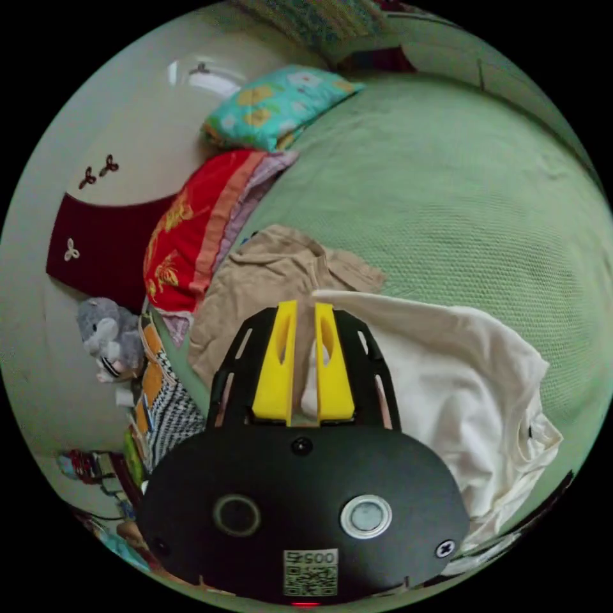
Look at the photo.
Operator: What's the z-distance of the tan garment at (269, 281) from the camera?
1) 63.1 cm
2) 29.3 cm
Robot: 2)
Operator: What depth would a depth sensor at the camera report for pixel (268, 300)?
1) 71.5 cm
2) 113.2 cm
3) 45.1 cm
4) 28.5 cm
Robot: 4)
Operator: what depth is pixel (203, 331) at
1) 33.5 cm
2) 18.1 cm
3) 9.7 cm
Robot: 1)
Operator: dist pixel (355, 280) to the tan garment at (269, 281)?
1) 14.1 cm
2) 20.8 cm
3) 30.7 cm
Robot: 1)
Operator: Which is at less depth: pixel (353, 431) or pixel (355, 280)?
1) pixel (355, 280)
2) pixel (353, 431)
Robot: 2)
